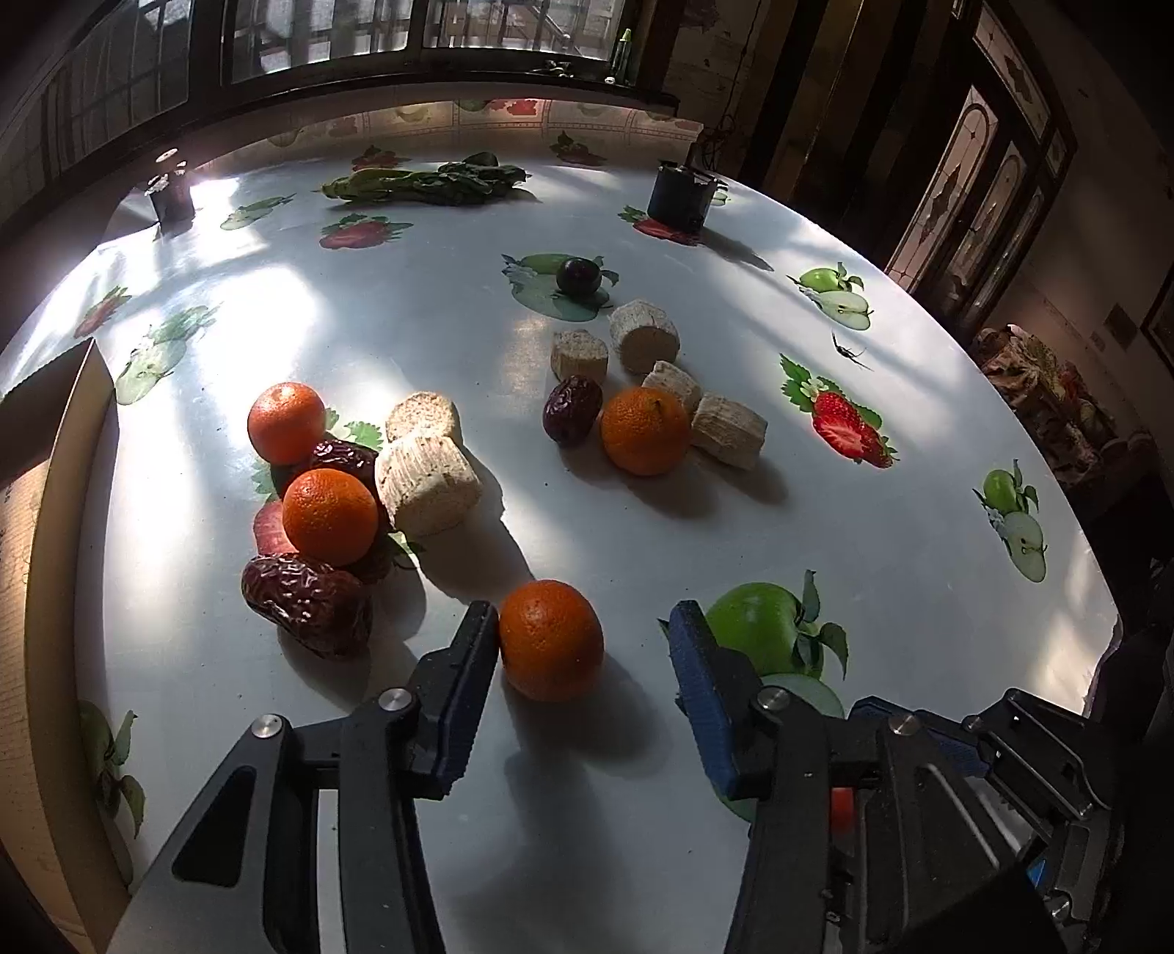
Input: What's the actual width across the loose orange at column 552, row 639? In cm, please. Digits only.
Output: 2.6
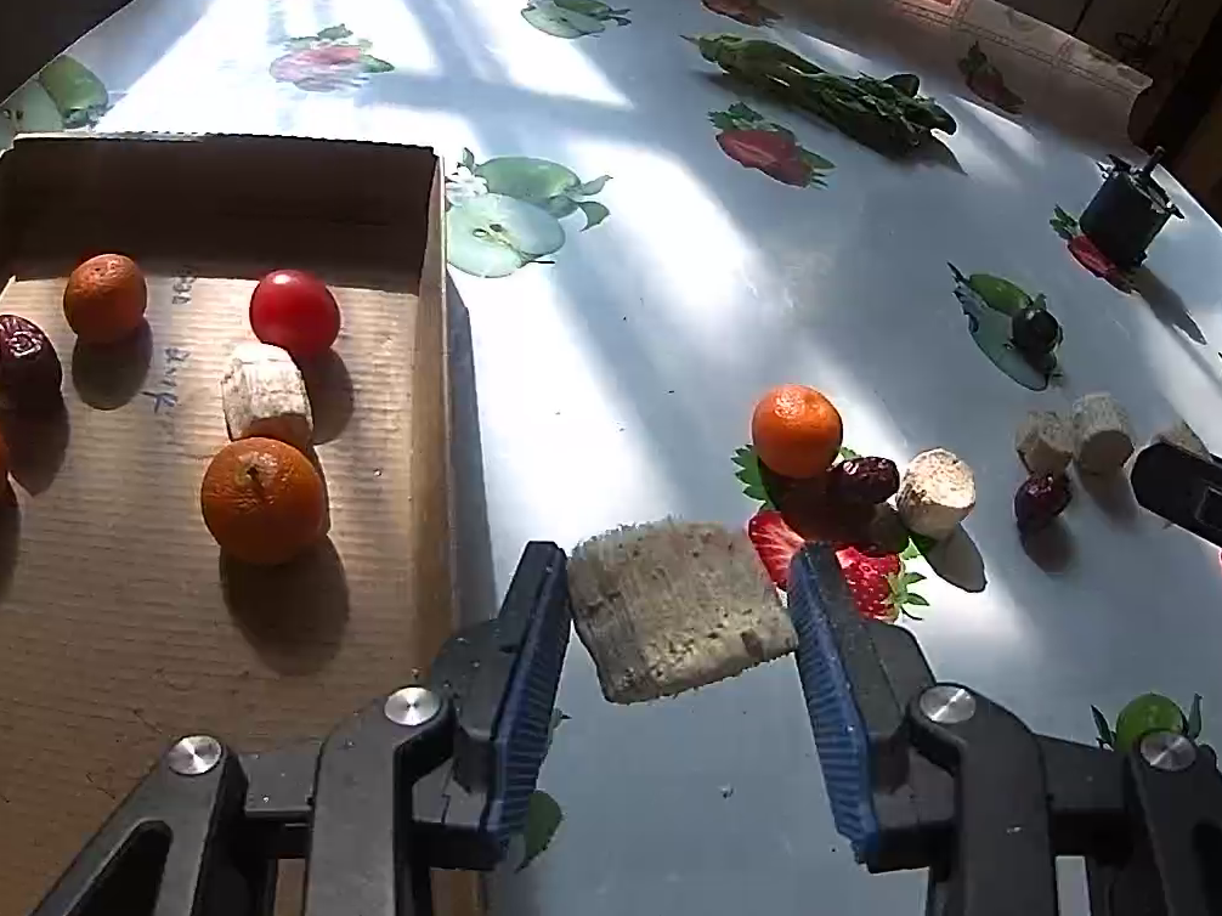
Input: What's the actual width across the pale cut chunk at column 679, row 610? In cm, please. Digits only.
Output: 3.1
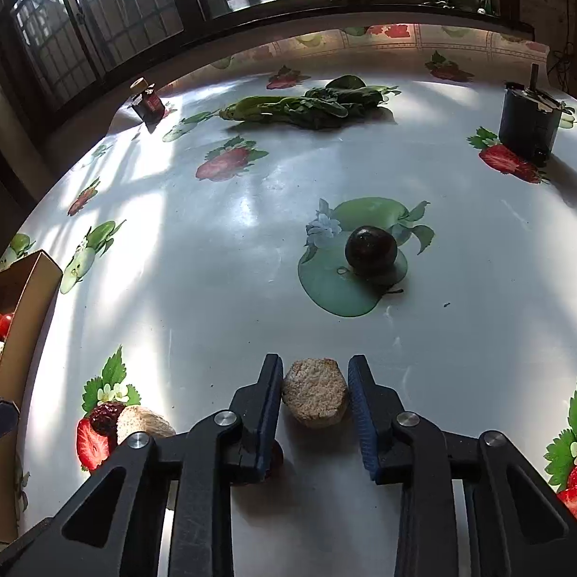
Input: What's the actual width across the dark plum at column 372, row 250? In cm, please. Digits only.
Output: 2.7
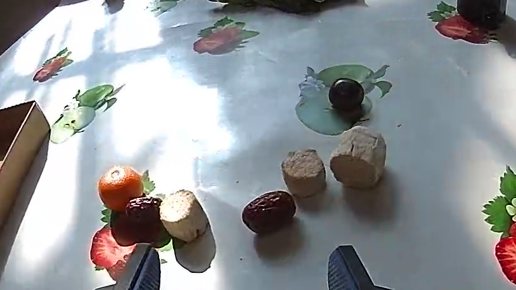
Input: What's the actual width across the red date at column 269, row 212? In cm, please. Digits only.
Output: 2.3
